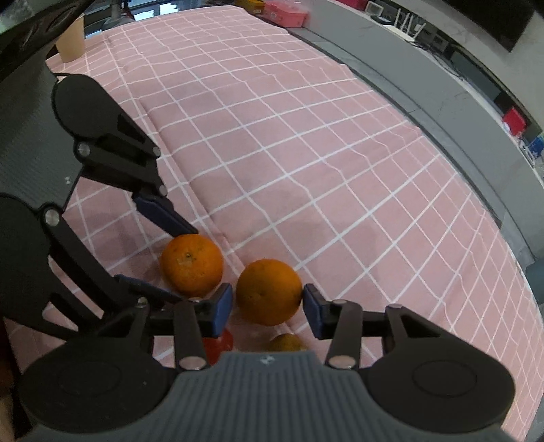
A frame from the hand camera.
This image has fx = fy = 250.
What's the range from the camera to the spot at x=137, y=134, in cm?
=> 13.6 cm
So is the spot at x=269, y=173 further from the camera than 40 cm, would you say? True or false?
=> False
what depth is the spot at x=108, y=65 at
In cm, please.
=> 28.7 cm
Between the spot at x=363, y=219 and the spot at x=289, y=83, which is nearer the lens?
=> The spot at x=363, y=219
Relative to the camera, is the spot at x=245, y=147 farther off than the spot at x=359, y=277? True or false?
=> True
